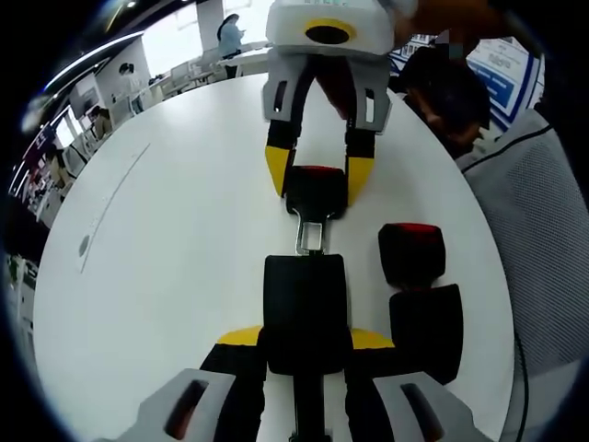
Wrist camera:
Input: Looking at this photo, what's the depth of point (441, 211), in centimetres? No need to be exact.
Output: 18 centimetres
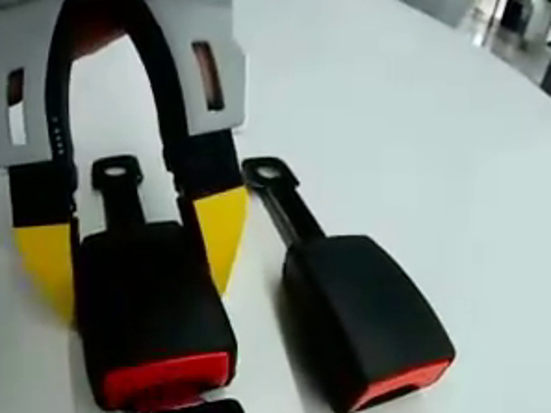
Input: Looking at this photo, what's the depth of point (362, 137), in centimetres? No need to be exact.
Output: 32 centimetres
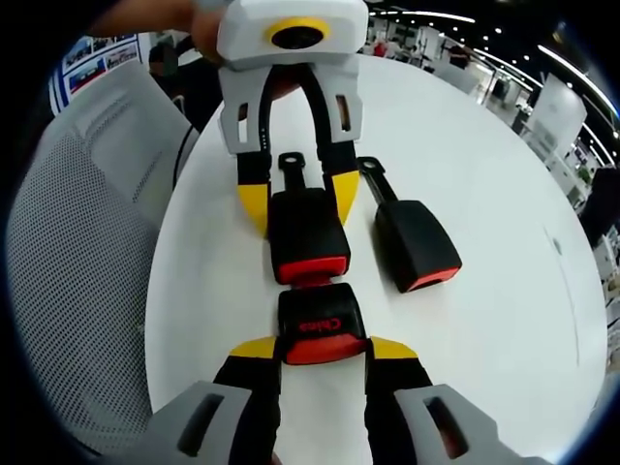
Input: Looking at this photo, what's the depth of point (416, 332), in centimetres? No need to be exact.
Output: 13 centimetres
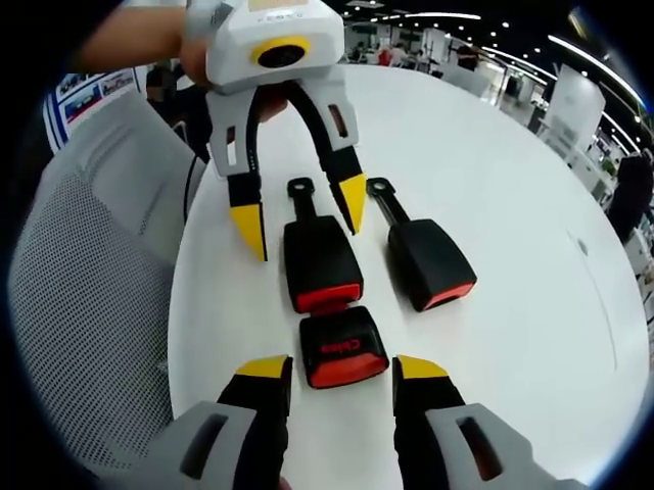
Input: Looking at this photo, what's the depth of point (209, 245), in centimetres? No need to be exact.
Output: 20 centimetres
